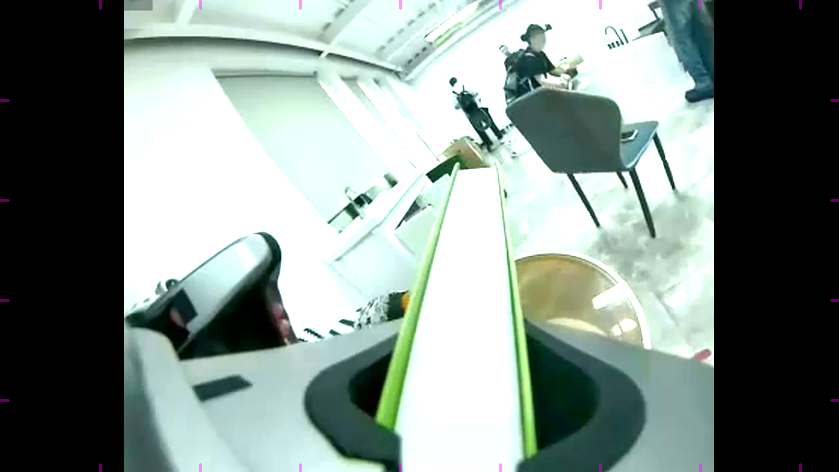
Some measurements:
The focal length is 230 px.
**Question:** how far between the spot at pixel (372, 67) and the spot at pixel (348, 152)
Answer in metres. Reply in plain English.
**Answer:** I get 2.47 m.

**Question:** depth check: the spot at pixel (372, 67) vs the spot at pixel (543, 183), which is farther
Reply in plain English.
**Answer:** The spot at pixel (372, 67) is the farther one.

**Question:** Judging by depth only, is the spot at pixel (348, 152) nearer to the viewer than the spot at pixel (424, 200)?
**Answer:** no

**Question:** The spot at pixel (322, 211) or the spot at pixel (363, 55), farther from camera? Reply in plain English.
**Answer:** The spot at pixel (363, 55) lies farther out.

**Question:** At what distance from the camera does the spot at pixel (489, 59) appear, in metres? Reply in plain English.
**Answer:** Somewhere near 3.89 m.

